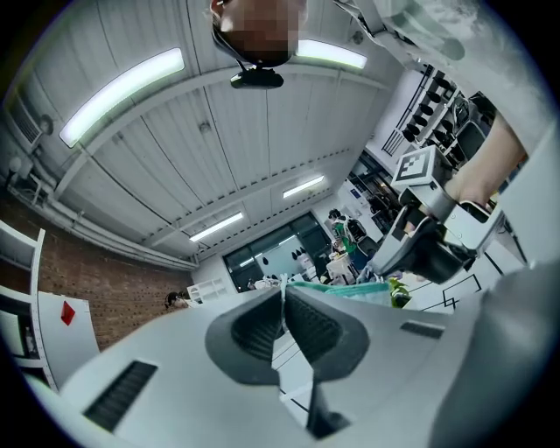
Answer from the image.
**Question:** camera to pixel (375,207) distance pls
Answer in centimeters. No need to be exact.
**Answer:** about 481 centimeters

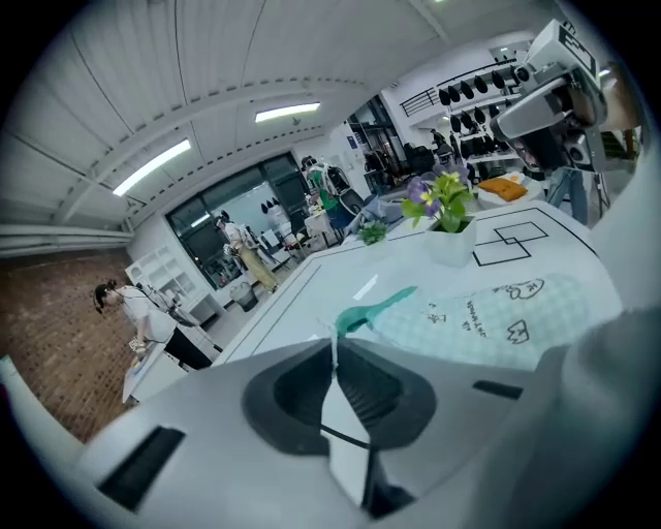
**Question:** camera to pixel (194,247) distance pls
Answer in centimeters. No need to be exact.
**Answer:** about 281 centimeters

